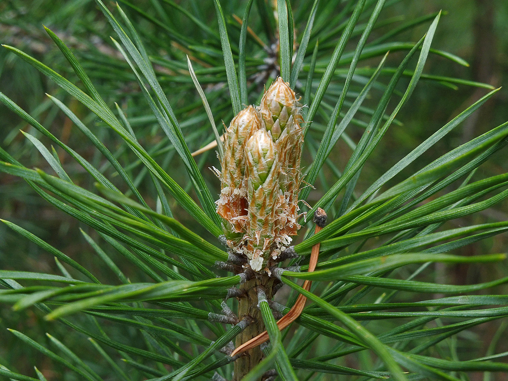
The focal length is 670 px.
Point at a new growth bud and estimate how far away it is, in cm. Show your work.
Pixel: (262, 176)
Edge pixels: (253, 269), (279, 77)
Size in pixels = √((279 − 253)² + (269 − 77)²) = 194 px
True size ≈ 3.2 cm
Distance = focal length × true size ÷ size in pixels = 670 × 3.2 ÷ 194 = 11.1 cm
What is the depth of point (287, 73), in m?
0.122
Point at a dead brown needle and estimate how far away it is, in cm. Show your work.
Pixel: (301, 298)
Edge pixels: (233, 356), (326, 216)
Size in pixels = √((326 − 233)² + (356 − 216)²) = 168 px
True size ≈ 2.8 cm
Distance = focal length × true size ÷ size in pixels = 670 × 2.8 ÷ 168 = 11.2 cm
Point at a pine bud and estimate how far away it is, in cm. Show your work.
Pixel: (236, 174)
Edge pixels: (230, 245), (242, 110)
Size in pixels = √((242 − 230)² + (245 − 110)²) = 136 px
True size ≈ 2.3 cm
Distance = focal length × true size ÷ size in pixels = 670 × 2.3 ÷ 136 = 11.3 cm
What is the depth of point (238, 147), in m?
0.109
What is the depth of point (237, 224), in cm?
11.6
